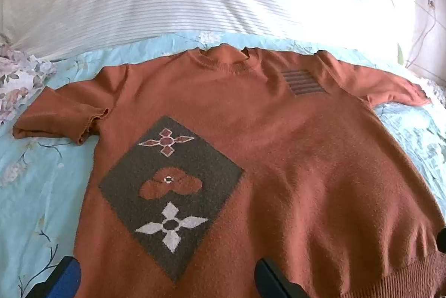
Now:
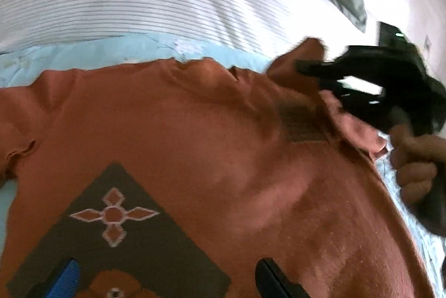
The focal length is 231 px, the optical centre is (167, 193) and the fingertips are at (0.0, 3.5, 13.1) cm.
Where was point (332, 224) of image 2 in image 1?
[324, 141]
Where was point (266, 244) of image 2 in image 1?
[270, 153]
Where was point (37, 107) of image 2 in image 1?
[103, 91]
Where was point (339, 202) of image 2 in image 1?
[332, 128]
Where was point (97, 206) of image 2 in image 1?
[155, 138]
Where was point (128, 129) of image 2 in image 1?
[171, 97]
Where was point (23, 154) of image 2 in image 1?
[100, 117]
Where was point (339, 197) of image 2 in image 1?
[331, 126]
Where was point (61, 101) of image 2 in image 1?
[120, 85]
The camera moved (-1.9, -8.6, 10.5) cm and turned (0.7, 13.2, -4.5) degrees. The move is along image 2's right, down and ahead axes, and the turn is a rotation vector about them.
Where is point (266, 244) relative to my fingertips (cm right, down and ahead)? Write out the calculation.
Match in image 1: (270, 153)
Lens distortion: too large to triangulate
Depth by eye ≈ 18.8 cm
Right of the camera ≈ 8.8 cm
Down from the camera ≈ 4.5 cm
Offset = (right, down, depth) − fingertips = (8.8, 4.5, 18.8) − (0.0, 3.5, 13.1) = (8.8, 1.0, 5.7) cm
Would closing now pinch that exact spot? no
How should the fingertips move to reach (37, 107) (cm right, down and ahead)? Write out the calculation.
Match in image 1: (103, 91)
Lens distortion: noticeable, but triangulation still works here
Without the rotation = (103, 91) rotated by (-0.7, -13.2, 4.5) degrees = (51, 78)
Shift in y = 78 − 107 = -29 px
Pixels from centre = 78 − 193 = -115 px
Depth = (focal length × move down − pixels from centre × move ahead) ÷ shift = (231 × (-8.6) − (-115) × 10.5) ÷ (-29) = (-1986.6 − (-1207.5)) ÷ (-29) = -779.1 ÷ (-29) = 26.9 cm
Right of the camera ≈ -18.0 cm
Down from the camera ≈ -12.0 cm
Offset = (right, down, depth) − fingertips = (-18.0, -12.0, 26.9) − (0.0, 3.5, 13.1) = (-18.0, -15.5, 13.8) cm
Would closing now pinch that exact spot? no
